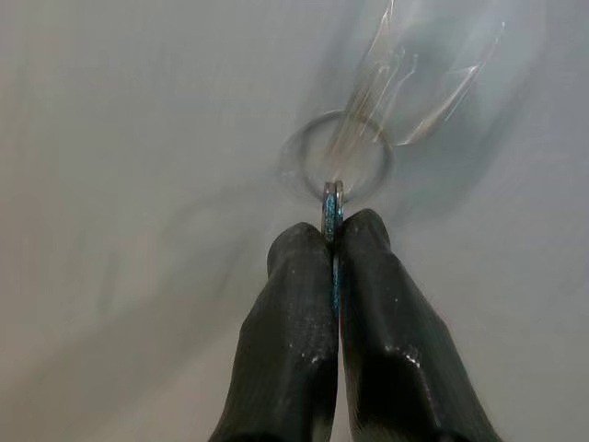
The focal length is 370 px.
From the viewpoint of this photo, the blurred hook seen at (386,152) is 11.3 cm away.
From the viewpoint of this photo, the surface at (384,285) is 6.6 cm away.
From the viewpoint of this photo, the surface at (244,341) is 6.2 cm away.
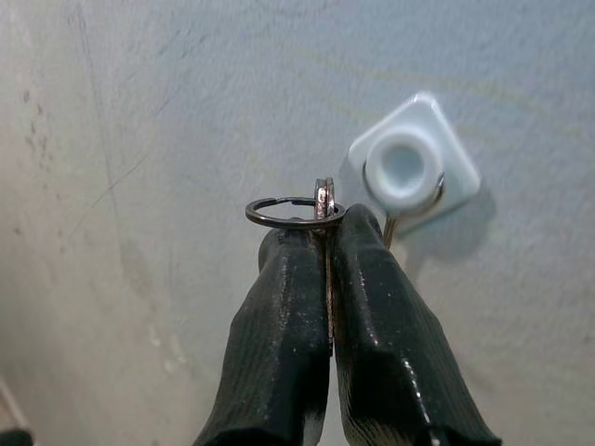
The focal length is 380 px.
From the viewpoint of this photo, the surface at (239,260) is 22.5 cm away.
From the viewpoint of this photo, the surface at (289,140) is 17.6 cm away.
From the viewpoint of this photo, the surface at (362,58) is 13.9 cm away.
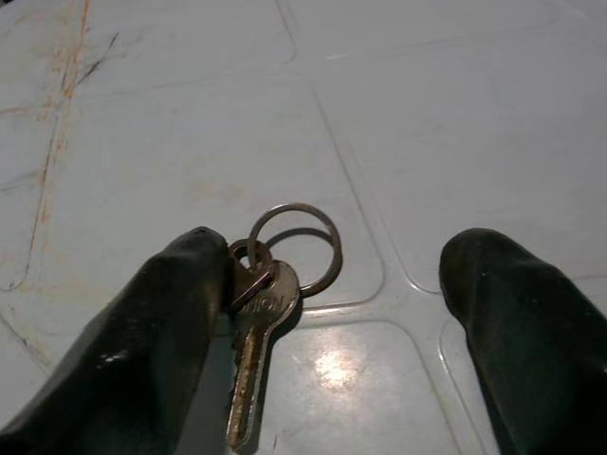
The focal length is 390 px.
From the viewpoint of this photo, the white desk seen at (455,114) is 13.6 cm away.
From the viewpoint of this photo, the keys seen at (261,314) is 9.6 cm away.
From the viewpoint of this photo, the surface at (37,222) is 13.0 cm away.
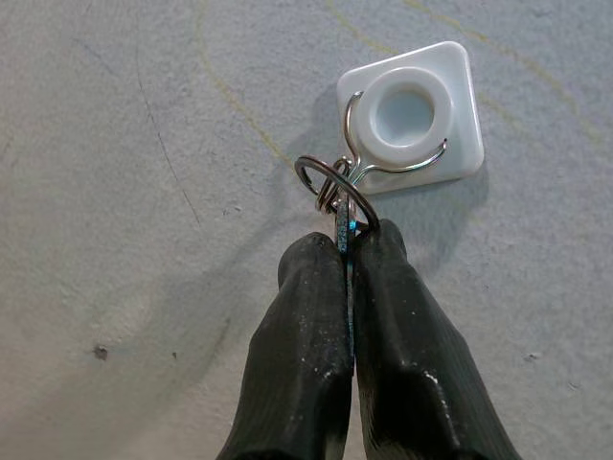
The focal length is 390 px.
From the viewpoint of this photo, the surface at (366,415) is 6.7 cm away.
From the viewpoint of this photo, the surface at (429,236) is 11.9 cm away.
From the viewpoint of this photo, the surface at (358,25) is 12.7 cm away.
